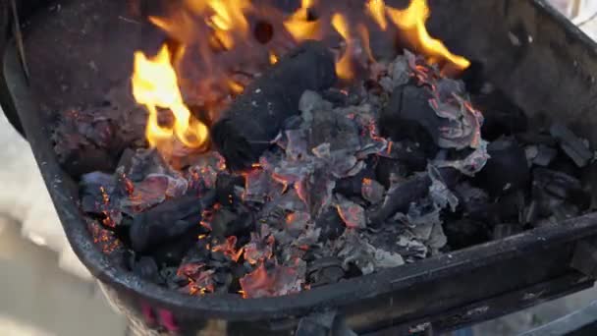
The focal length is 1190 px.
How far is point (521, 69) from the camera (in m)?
0.84
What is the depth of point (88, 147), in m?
0.82
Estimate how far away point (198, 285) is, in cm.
72.7
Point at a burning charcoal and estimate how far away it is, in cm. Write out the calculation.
Position in the image: (271, 103)
Endpoints: (221, 153), (326, 48)
Span in the image = sqrt((326 - 221)^2 + (153 - 48)^2) = 148 px
True span: about 10.0 cm
Depth = focal length * true span / span in the image = 1190 * 10.0 / 148 = 80.4 cm
